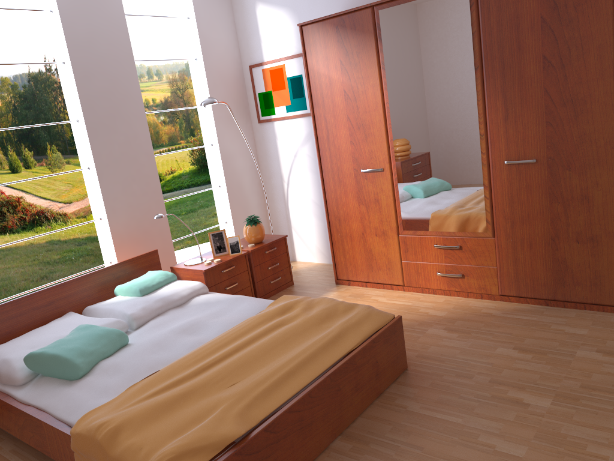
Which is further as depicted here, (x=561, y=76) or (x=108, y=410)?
(x=561, y=76)

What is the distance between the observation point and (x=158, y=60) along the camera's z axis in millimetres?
4261

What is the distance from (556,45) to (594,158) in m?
0.64

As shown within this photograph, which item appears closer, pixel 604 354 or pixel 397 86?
pixel 604 354

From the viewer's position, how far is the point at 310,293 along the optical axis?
414 centimetres

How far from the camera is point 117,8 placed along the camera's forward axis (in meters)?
3.87

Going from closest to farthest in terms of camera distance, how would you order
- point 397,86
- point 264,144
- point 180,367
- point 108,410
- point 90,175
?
1. point 108,410
2. point 180,367
3. point 397,86
4. point 90,175
5. point 264,144

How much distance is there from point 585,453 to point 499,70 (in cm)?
208

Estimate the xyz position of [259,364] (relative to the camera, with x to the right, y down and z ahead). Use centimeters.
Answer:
(-21, 59, 236)

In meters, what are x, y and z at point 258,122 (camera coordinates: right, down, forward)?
(-0.45, -1.00, 4.91)

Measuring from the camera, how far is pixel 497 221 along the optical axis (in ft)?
10.9

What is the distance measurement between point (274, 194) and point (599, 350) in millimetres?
3117

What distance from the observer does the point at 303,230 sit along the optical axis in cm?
494

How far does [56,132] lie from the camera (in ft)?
18.2

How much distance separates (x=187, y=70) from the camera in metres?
6.30

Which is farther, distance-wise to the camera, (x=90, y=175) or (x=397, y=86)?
(x=90, y=175)

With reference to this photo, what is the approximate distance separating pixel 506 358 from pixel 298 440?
1250 mm

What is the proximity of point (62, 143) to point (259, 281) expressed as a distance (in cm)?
297

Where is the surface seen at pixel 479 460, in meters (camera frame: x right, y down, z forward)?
(0.66, 0.87, 2.02)

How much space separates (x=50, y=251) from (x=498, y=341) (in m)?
4.61

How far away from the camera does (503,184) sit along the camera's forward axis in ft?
10.6

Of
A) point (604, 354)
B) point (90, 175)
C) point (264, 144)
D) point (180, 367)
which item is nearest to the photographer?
point (180, 367)

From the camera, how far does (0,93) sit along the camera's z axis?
204 inches
